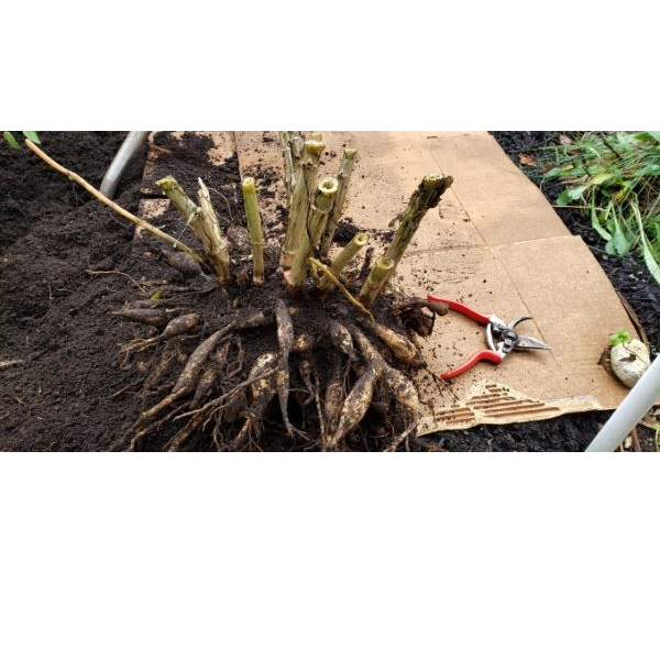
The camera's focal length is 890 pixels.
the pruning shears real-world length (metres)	0.21
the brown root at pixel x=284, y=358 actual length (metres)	0.18
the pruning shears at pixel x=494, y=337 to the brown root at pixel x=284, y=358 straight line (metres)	0.43
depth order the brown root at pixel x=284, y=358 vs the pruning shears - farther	pruning shears
